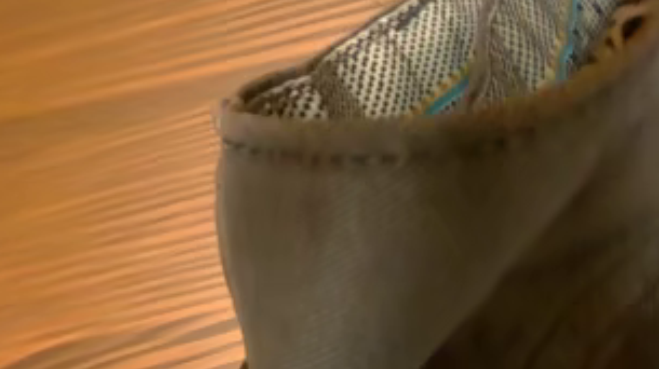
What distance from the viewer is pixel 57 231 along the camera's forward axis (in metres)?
0.28

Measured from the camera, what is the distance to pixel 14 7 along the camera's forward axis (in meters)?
0.29

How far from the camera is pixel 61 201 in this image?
28.4 centimetres

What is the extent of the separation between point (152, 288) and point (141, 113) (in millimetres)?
70

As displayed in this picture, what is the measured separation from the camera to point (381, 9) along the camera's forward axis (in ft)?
0.85

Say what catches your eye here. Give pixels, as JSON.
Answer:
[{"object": "waistband", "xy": [469, 119]}]

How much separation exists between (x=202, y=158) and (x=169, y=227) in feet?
0.10

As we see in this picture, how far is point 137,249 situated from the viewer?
0.28m

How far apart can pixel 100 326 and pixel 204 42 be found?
0.12m

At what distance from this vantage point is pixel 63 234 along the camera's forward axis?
0.28 m

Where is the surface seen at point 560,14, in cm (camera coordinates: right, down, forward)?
(6.8, -5.1, 20.9)

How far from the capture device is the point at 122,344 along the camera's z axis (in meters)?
0.28

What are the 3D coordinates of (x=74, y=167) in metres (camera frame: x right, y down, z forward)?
(-0.105, -0.007, 0.283)

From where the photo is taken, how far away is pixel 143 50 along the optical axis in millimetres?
277

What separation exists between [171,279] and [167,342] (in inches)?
0.98
